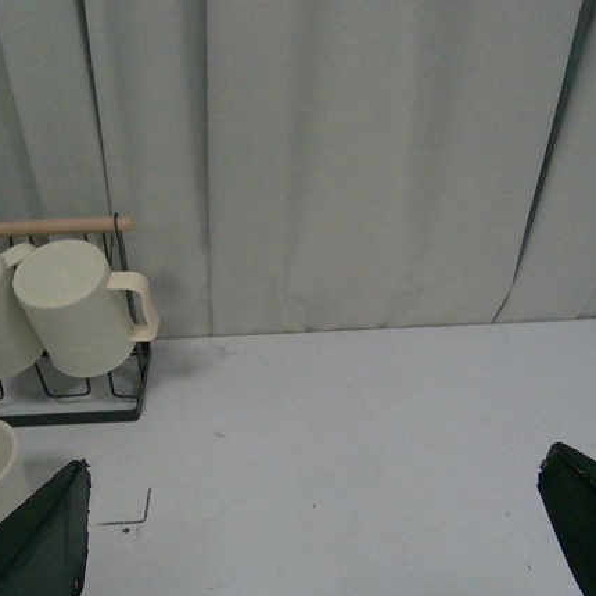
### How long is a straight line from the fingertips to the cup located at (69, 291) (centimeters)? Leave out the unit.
35.5

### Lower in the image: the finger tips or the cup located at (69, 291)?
the finger tips

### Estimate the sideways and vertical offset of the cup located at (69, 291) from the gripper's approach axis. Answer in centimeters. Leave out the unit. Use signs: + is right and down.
-14.4, 10.9

